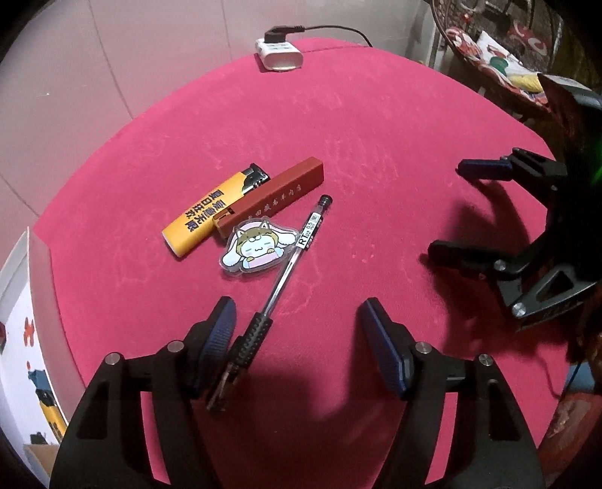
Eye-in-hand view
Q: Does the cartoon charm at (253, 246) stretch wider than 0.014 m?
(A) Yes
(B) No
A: A
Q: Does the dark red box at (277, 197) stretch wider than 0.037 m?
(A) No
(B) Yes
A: A
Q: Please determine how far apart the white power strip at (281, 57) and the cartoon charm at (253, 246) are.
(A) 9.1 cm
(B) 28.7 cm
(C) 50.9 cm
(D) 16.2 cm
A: B
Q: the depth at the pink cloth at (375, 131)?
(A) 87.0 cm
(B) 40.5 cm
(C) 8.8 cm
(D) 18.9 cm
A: D
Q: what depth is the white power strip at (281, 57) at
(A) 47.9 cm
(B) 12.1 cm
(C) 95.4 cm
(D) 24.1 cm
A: D
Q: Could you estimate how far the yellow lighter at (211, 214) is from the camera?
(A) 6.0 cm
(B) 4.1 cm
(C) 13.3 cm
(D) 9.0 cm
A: C
